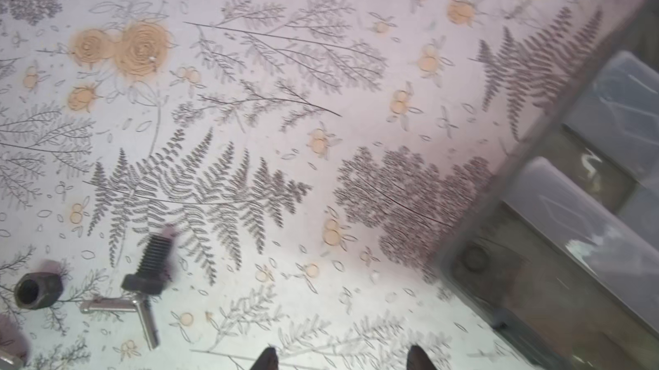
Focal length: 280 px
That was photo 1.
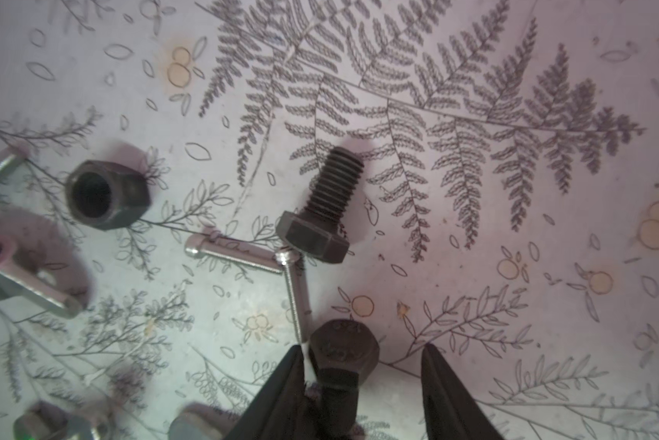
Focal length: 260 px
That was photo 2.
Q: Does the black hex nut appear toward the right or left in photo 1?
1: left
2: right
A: 1
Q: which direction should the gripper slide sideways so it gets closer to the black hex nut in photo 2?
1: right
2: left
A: 2
